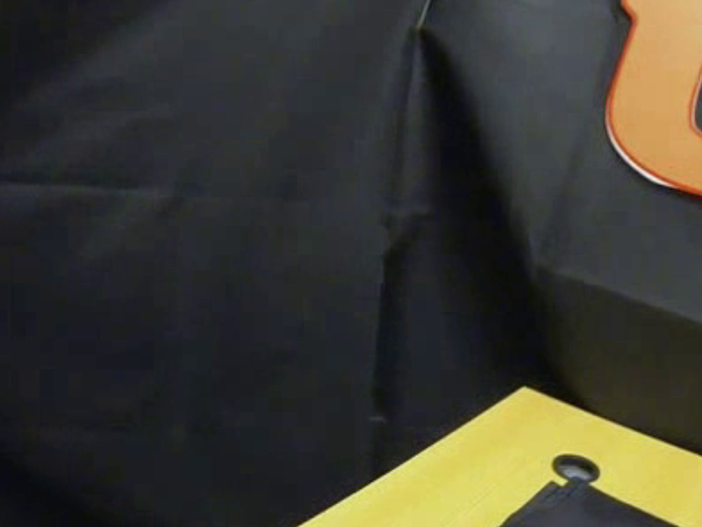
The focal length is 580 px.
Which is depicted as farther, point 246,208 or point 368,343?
point 368,343

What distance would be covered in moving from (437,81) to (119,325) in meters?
0.574

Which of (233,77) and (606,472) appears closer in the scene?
(606,472)

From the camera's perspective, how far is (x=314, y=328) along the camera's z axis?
2.750 feet

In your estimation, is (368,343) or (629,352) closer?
(629,352)

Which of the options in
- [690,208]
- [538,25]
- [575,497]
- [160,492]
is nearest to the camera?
[575,497]

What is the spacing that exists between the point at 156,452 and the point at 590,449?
0.619 m

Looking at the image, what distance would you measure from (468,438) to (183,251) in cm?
44.7

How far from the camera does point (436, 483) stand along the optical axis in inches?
20.68

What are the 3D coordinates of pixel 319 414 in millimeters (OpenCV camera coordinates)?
(-58, 259, 871)

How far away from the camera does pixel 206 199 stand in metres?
0.731

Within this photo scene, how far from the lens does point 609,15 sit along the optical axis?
64.9cm

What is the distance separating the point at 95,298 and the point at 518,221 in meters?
0.574

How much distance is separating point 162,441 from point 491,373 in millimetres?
512

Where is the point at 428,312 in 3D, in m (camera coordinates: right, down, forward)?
(0.116, 0.083, 0.848)

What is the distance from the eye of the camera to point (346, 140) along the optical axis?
0.790 meters

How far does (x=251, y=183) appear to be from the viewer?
0.749m

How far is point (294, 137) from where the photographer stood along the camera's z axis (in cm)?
75.5

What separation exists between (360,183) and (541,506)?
21.28 inches

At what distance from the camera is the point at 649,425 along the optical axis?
635mm

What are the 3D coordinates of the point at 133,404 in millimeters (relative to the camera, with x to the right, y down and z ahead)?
(-328, 204, 767)

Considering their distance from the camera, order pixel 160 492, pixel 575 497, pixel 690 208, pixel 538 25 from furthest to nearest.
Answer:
pixel 160 492 > pixel 538 25 > pixel 690 208 > pixel 575 497

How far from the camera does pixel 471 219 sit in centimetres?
78.0
